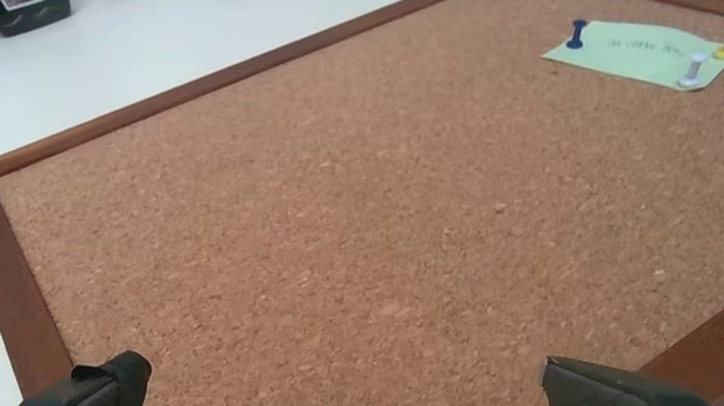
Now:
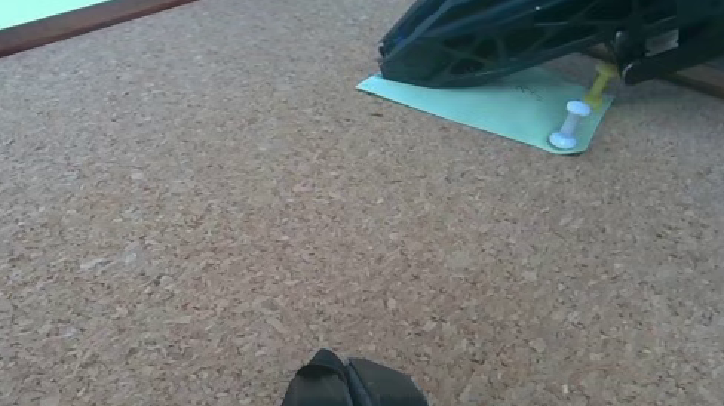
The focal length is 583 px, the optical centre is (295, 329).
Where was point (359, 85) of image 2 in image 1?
[544, 54]
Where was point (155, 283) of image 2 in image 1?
[416, 160]
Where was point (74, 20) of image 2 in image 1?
[353, 25]
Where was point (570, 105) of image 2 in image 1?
[694, 56]
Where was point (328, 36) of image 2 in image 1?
[525, 23]
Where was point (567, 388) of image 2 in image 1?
[644, 206]
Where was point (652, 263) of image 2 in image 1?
out of view
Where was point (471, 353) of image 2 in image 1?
[590, 190]
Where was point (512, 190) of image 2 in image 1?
[640, 113]
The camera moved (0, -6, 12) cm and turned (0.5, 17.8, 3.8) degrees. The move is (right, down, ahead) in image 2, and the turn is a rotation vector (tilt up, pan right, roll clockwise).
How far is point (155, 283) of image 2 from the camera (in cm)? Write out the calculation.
Same point in image 1: (416, 160)
Lens distortion: small
Corrected for the turn = (416, 160) rotated by (-0.5, -17.8, -3.8) degrees = (222, 166)
Parallax in y = 166 - 283 = -117 px
Pixels from centre = 166 - 329 = -163 px
Depth = (focal length * move down - pixels from centre * move ahead) / parallax = (583 * (-6) - (-163) * 12) / (-117) = (-3498 - (-1956)) / (-117) = -1542 / (-117) = 13.2 cm
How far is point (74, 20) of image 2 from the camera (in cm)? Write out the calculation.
Same point in image 1: (353, 25)
Lens distortion: too large to triangulate
Depth ≈ 22.3 cm
